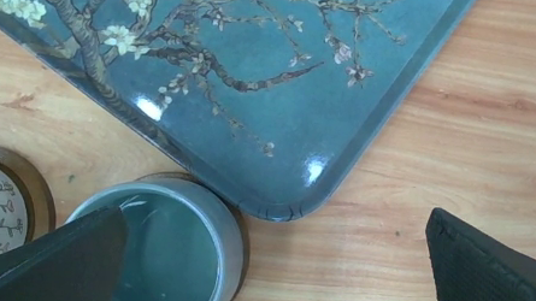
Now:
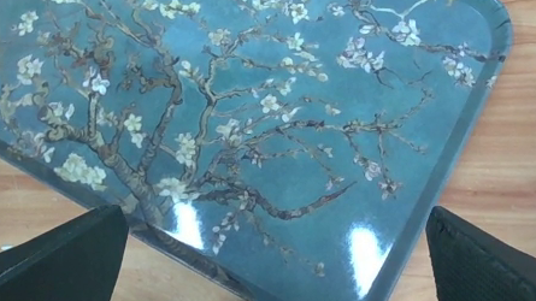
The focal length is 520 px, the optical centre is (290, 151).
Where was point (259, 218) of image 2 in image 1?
[212, 85]
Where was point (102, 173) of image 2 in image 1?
[42, 9]
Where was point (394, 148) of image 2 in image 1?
[370, 34]
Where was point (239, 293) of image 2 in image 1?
[178, 160]
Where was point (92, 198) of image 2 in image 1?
[27, 35]
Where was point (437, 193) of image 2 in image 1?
[407, 88]
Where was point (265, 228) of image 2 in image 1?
[217, 96]
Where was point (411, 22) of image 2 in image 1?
out of view
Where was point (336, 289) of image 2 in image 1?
[283, 172]
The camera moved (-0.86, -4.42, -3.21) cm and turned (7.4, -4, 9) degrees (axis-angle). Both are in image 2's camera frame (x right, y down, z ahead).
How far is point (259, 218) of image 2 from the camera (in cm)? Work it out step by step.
Same point in image 1: (212, 85)
Lens distortion: small
With the camera's turn undone = (212, 85) rotated by (-7.4, 4, -9) degrees = (245, 162)
Shift in y = 162 - 218 = -56 px
Pixels from centre = 162 - 151 = 11 px
Depth = (focal length × move down - pixels from centre × move ahead) / shift = (520 × (-4.42) - 11 × (-3.21)) / (-56) = (-2298.4 - (-35.31)) / (-56) = -2263.09 / (-56) = 40.4 cm
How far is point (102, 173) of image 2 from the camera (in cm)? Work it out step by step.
Same point in image 1: (42, 9)
Lens distortion: small
With the camera's turn undone = (42, 9) rotated by (-7.4, 4, -9) degrees = (77, 117)
Shift in y = 117 - 173 = -56 px
Pixels from centre = 117 - 151 = -34 px
Depth = (focal length × move down - pixels from centre × move ahead) / shift = (520 × (-4.42) - (-34) × (-3.21)) / (-56) = (-2298.4 - 109.14) / (-56) = -2407.54 / (-56) = 43.0 cm
